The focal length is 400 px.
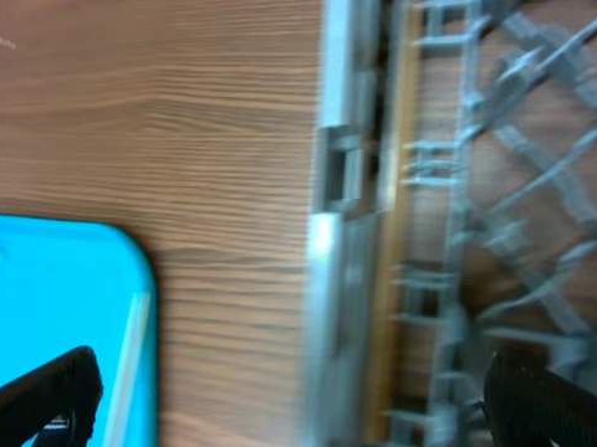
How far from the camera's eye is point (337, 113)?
14.0 cm

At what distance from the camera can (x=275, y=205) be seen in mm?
253

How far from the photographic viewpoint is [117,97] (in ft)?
0.961

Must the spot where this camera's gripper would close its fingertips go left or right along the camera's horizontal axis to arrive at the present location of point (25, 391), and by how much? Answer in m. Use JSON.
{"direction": "left", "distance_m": 0.046}

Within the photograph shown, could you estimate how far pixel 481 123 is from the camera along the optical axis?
208mm

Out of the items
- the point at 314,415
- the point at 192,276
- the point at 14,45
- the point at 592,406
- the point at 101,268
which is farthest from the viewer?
the point at 14,45

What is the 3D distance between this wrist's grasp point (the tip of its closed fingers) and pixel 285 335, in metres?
0.163

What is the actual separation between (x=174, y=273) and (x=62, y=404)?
204mm

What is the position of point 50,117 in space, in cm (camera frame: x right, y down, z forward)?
(-19.9, -8.5, 31.7)

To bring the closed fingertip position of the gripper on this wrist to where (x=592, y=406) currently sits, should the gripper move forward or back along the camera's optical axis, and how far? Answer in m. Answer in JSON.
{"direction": "back", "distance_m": 0.029}

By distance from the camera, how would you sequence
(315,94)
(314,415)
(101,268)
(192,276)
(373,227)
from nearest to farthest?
(314,415)
(373,227)
(315,94)
(192,276)
(101,268)

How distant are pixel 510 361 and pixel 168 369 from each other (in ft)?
0.827

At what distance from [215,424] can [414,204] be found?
19.6cm

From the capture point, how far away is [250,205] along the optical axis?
10.19 inches

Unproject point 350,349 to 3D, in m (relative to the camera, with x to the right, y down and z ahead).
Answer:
(0.021, 0.051, 0.164)

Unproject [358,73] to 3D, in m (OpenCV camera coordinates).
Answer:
(0.022, -0.056, 0.150)

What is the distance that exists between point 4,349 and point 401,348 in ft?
1.089

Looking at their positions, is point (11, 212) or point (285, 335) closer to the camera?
point (285, 335)

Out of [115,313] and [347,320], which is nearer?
[347,320]

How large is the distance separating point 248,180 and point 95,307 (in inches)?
6.23

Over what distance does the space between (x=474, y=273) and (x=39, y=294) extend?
1.061 feet

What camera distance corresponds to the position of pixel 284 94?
0.816 ft

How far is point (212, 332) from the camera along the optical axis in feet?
0.889

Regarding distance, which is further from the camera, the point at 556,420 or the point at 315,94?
the point at 315,94

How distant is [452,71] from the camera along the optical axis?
0.691ft

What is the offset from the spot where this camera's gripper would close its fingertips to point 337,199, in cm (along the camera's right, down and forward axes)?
(1.6, -4.3, 5.2)

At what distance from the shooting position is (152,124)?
283 mm
